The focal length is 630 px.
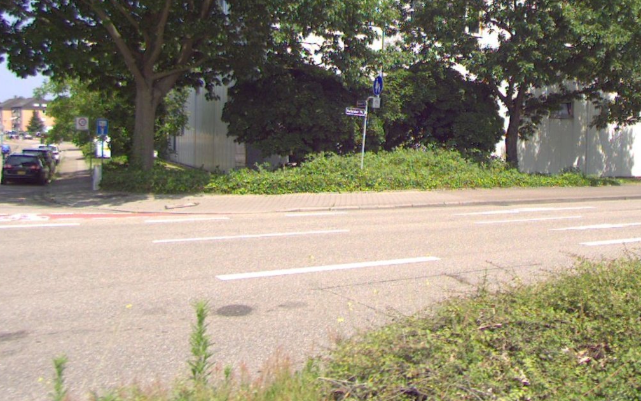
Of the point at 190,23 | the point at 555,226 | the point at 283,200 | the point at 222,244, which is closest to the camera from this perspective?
the point at 222,244

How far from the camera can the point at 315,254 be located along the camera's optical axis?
8.67 metres

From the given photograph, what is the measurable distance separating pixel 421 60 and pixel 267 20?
29.0ft

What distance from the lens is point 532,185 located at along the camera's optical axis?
70.0ft

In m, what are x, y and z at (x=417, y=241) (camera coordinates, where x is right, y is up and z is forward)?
(1.55, -0.62, 9.92)

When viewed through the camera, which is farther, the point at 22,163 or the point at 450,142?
the point at 22,163

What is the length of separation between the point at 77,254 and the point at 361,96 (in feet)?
41.2

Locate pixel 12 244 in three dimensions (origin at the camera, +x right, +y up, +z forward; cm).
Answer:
(-446, -59, 974)

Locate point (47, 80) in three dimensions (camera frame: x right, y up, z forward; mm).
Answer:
(-14268, 6122, 34174)

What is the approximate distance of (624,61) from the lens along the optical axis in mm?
24420

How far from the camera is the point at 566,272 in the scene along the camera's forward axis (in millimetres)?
7380

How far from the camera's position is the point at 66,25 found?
2216 cm

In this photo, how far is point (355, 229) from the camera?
439 inches

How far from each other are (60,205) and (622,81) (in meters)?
23.8

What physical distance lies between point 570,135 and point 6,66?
105 feet

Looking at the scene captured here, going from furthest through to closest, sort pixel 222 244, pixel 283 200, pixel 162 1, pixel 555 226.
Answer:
pixel 162 1
pixel 283 200
pixel 555 226
pixel 222 244

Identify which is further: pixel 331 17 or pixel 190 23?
pixel 190 23

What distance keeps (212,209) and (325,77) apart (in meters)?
10.3

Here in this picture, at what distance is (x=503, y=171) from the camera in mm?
22120

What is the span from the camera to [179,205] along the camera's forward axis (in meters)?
17.3

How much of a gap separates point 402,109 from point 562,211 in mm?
12213

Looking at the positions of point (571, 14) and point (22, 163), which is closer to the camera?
point (571, 14)

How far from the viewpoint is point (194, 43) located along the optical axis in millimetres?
24284
